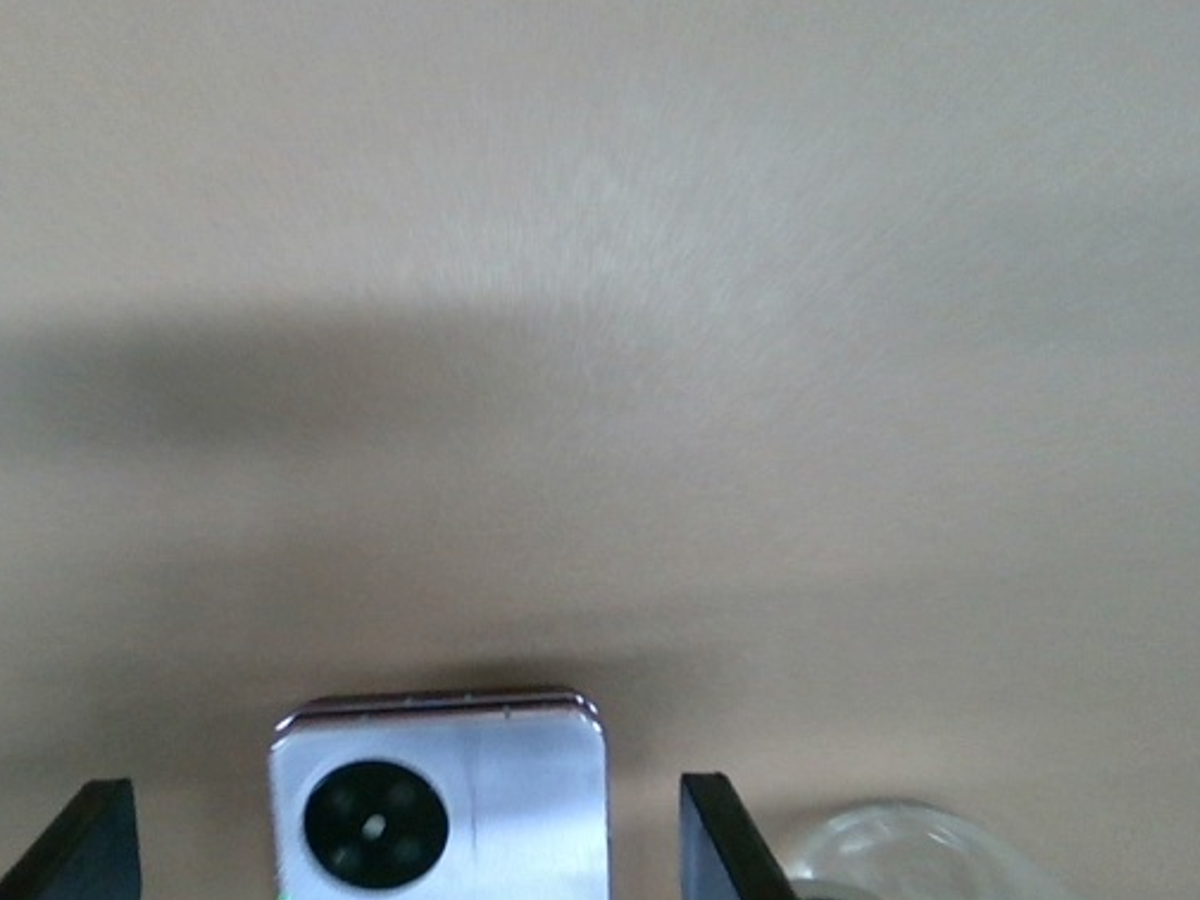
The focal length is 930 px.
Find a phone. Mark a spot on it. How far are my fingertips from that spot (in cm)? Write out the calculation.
Where the fingertips would meet: at (409, 791), depth: about 16.4 cm
Phone: at (441, 820), depth: about 20.4 cm
Forward = object depth - fingertip depth = 20.4 - 16.4 = 4.0 cm
Right of the fingertips: about 0.4 cm
Down from the fingertips: about 2.1 cm
Distance = sqrt(forward^2 + right^2 + down^2) = sqrt(4.0^2 + 0.4^2 + 2.1^2) = 4.5 cm
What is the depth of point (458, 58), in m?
0.194
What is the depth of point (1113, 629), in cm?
21.6
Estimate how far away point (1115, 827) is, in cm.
22.3
